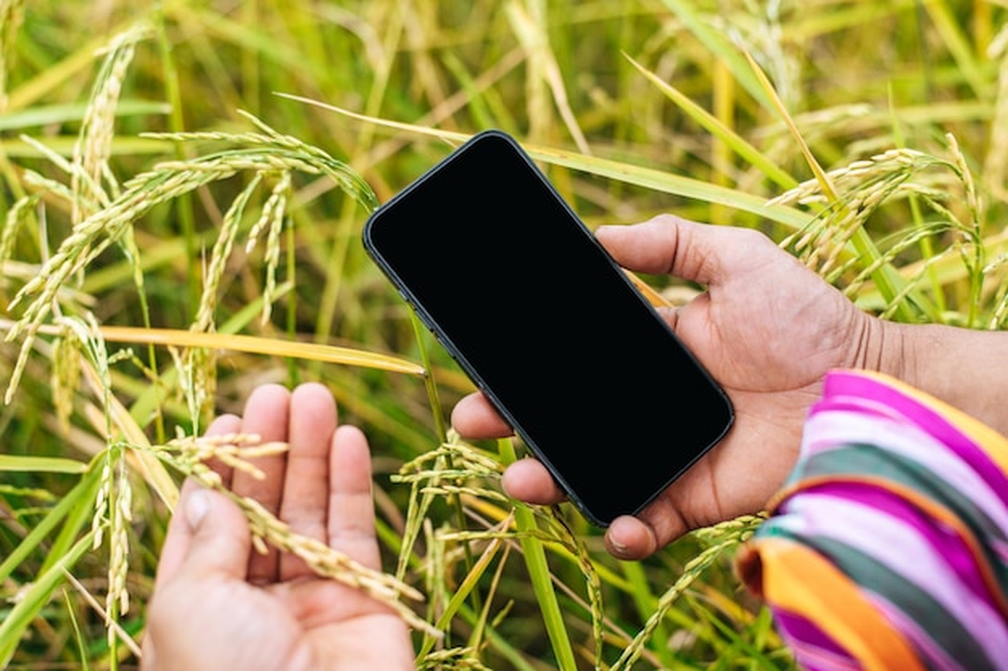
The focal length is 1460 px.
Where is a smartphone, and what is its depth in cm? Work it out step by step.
Pixel: (548, 327)
Endpoints: (422, 176), (673, 478)
Size in the image = sqrt((673 - 422)^2 + (478 - 176)^2) = 393 px
Actual size: about 14.9 cm
Distance from the camera = focal length * actual size / size in the image = 1460 * 14.9 / 393 = 55.4 cm
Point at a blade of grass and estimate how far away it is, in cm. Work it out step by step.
Pixel: (611, 171)
Endpoints: (277, 94), (809, 219)
Size in the image = sqrt((809 - 277)^2 + (219 - 94)^2) = 546 px
Actual size: about 20.6 cm
Distance from the camera = focal length * actual size / size in the image = 1460 * 20.6 / 546 = 55.1 cm
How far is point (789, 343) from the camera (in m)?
0.55
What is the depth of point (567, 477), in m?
0.56
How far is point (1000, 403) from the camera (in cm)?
54.2
